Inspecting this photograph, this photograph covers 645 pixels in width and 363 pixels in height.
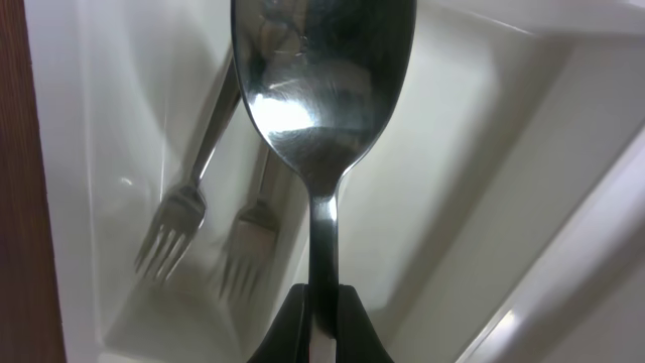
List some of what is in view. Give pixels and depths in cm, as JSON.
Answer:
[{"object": "large spoon", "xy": [321, 91], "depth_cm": 8.9}]

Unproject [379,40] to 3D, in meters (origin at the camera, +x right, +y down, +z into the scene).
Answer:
(0.016, -0.038, 0.089)

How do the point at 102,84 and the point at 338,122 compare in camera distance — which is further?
the point at 102,84

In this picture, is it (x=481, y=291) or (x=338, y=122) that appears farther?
(x=481, y=291)

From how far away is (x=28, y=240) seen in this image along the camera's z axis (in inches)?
9.03

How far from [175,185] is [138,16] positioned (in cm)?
9.1

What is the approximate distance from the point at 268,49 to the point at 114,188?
128 millimetres

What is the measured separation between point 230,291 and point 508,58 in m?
0.21

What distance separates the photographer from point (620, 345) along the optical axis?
0.20m

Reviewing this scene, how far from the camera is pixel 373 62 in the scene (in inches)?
3.52

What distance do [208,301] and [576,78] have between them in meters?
0.24

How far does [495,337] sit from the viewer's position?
8.99 inches

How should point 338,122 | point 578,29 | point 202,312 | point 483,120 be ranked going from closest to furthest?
point 338,122 → point 578,29 → point 483,120 → point 202,312

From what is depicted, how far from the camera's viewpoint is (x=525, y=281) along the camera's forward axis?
148 millimetres

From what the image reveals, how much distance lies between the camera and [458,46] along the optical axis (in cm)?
14.8

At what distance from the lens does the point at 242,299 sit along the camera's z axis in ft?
0.70

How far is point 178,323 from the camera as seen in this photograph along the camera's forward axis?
8.57 inches

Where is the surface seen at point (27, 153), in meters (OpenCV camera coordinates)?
(-0.178, -0.016, 0.197)
